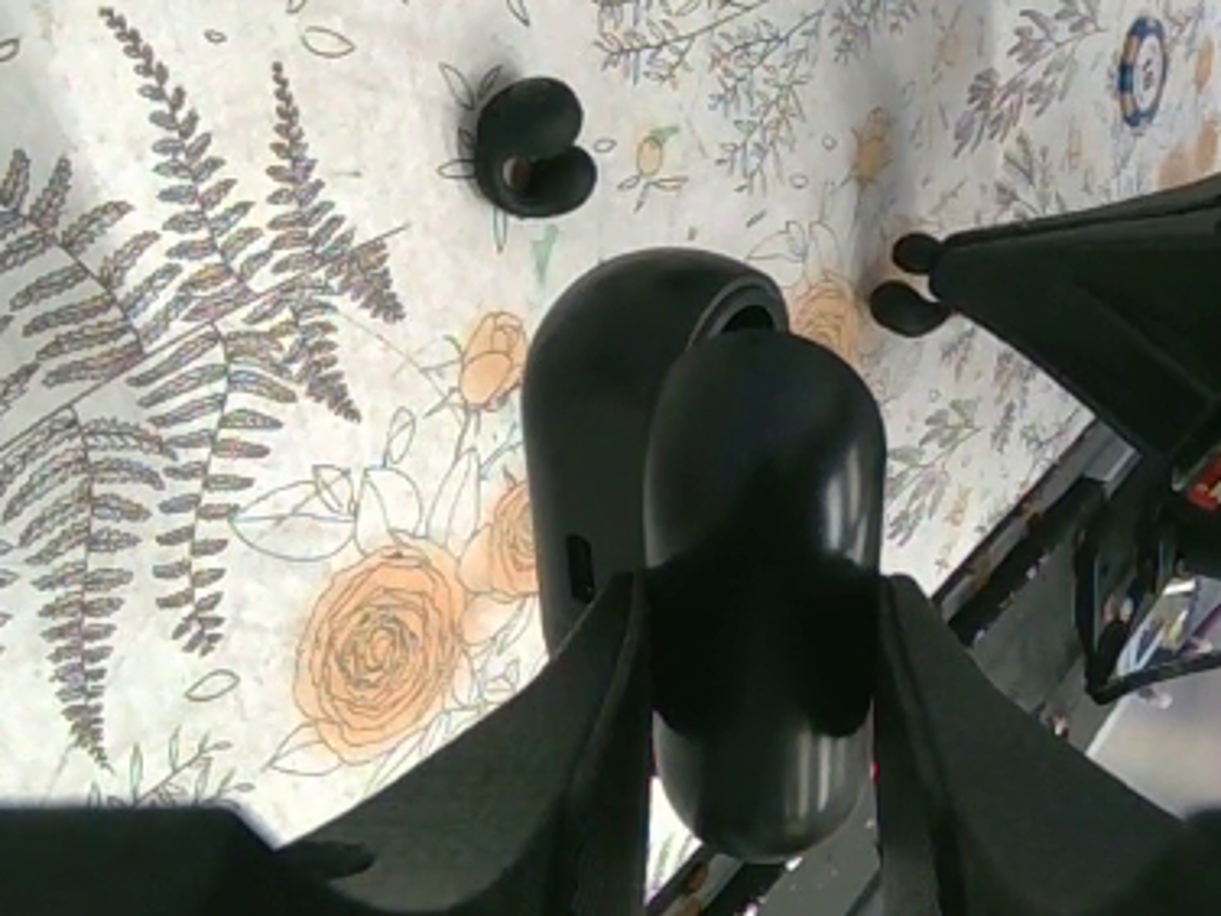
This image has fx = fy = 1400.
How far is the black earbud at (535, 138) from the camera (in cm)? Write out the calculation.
True span ≈ 2.5 cm
Edge pixels: (535, 79), (535, 216)
Apparent span = 216 − 79 = 137 px
Depth = focal length × true span ÷ apparent span = 1400 × 2.5 ÷ 137 = 25.5 cm
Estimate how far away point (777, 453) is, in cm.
12.8
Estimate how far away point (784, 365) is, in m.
0.130
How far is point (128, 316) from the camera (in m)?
0.203
